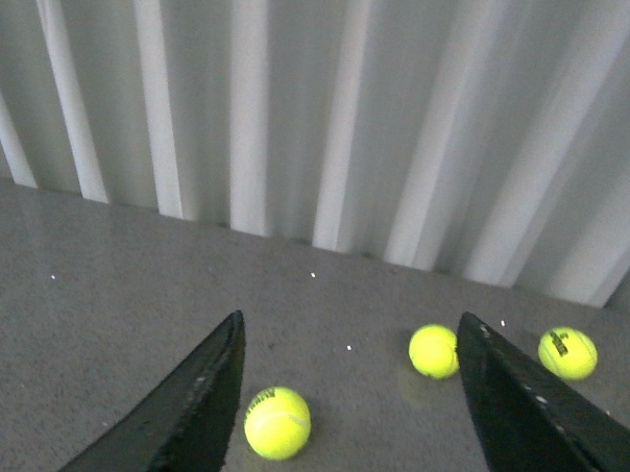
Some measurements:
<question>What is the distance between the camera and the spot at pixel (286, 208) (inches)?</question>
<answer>28.2 in</answer>
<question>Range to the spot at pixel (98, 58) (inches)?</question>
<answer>24.7 in</answer>
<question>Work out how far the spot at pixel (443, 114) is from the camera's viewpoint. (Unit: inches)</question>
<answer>23.1 in</answer>
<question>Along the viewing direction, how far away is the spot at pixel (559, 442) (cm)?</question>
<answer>6.5 cm</answer>
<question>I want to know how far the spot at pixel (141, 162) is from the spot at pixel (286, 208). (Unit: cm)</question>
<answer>26.5 cm</answer>
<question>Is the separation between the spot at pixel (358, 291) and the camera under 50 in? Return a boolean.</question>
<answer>true</answer>
